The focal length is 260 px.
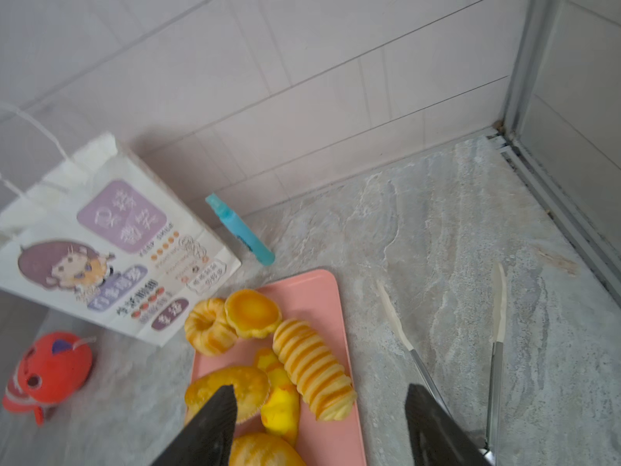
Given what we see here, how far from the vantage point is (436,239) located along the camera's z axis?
0.418m

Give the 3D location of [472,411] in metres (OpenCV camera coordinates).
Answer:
(0.190, 0.195, 0.286)

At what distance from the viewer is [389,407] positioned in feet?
1.038

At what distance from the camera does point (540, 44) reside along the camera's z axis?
40.2 cm

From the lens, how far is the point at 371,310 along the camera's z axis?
39.2cm

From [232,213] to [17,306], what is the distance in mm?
736

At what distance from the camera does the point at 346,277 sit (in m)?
0.439

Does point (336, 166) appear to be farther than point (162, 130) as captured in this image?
Yes

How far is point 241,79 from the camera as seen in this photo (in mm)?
436

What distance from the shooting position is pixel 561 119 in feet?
1.314

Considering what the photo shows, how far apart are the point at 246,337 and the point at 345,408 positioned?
0.180 metres

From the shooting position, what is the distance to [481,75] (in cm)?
45.7

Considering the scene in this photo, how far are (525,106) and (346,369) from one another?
52.0cm

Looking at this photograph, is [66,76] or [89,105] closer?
[66,76]

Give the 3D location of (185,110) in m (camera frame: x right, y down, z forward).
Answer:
(-0.209, -0.191, 0.463)

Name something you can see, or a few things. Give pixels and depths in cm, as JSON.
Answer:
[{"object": "pink tray", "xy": [323, 290], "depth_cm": 43.6}]

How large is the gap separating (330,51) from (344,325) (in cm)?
38.8

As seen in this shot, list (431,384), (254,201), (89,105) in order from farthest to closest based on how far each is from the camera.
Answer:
1. (254,201)
2. (89,105)
3. (431,384)
